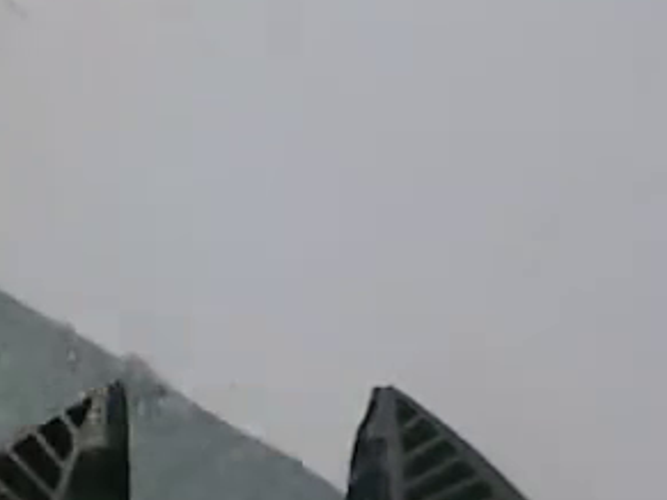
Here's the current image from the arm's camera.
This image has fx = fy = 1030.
Which has more distance from the camera: the spot at x=528, y=83 or the spot at x=246, y=473?
=> That would be the spot at x=246, y=473.
Compute the depth of the spot at x=195, y=423 in camera coordinates.
=> Close to 0.554 metres.
What's the camera depth reading for the spot at x=157, y=423?
=> The depth is 0.547 metres.
The spot at x=303, y=377 is how far from the camera?
=> Close to 0.540 metres.
Looking at this photo, what's the depth of the spot at x=40, y=14?
=> Around 0.559 metres.
